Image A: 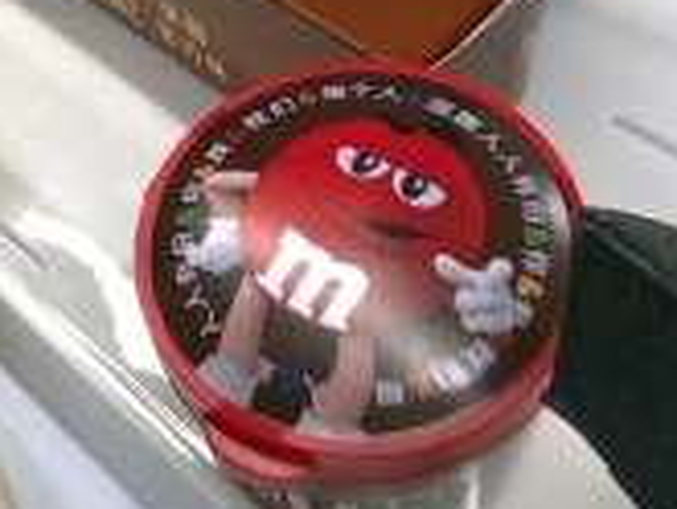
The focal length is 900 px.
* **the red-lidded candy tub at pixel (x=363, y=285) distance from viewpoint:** 4.8 inches.
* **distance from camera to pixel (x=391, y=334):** 4.7 inches.
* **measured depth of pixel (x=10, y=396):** 7.8 inches.
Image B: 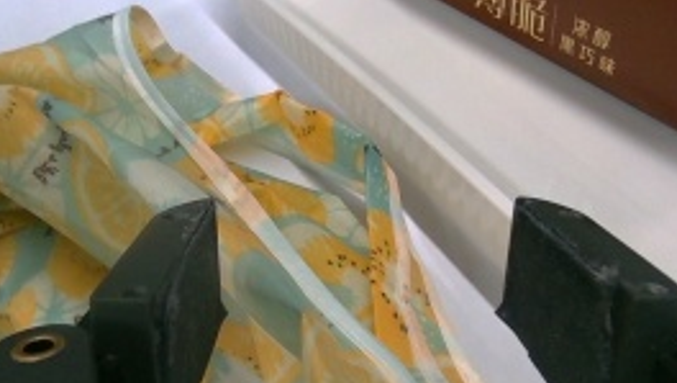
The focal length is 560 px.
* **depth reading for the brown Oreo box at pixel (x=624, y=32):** 7.8 inches.
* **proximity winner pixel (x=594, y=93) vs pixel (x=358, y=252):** Pixel (x=358, y=252).
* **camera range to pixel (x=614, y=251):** 3.2 inches.
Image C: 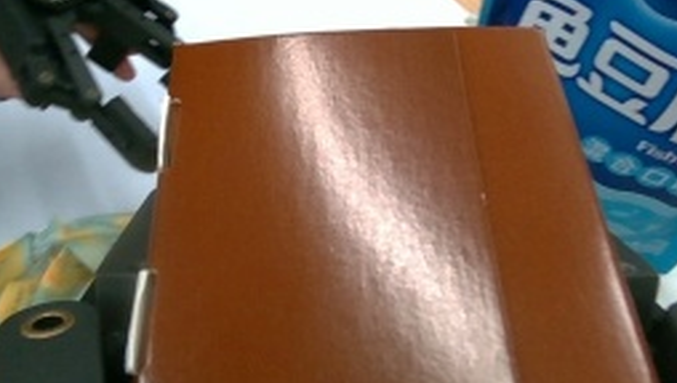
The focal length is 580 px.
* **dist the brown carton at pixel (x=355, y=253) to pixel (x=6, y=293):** 12.5 inches.
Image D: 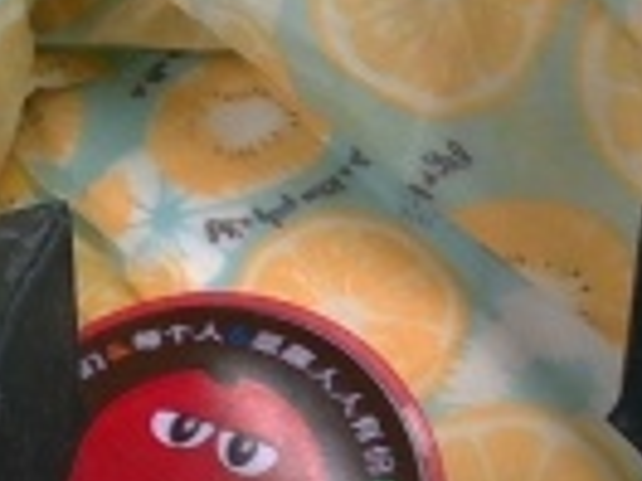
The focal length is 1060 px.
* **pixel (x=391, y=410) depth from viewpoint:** 5.2 inches.
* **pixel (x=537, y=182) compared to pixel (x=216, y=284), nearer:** Pixel (x=537, y=182).
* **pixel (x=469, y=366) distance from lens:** 8.4 inches.
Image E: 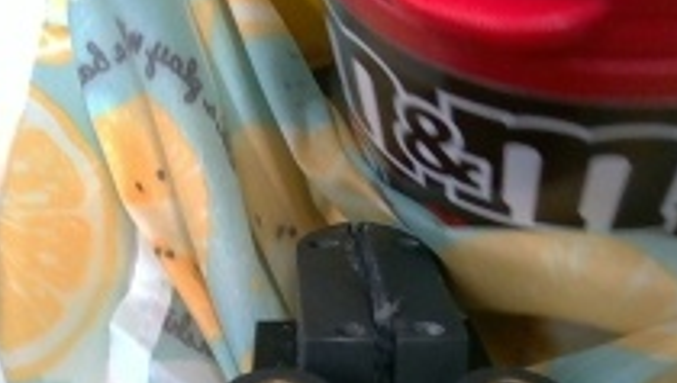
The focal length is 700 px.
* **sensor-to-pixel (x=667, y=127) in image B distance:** 8.3 inches.
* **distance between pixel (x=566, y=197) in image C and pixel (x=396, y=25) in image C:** 18.0 inches.
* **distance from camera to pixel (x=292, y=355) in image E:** 3.5 inches.
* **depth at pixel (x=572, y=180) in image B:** 8.1 inches.
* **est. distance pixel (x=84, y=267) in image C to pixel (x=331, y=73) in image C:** 11.7 inches.
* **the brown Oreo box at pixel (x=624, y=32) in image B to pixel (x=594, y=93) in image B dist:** 1.3 inches.
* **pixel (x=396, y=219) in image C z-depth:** 3.1 inches.
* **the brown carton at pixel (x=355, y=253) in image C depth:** 3.0 inches.
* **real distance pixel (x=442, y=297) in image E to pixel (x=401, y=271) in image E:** 0.3 inches.
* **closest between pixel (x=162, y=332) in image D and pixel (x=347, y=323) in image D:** Pixel (x=162, y=332) in image D.
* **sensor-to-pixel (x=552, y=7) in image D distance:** 6.9 inches.
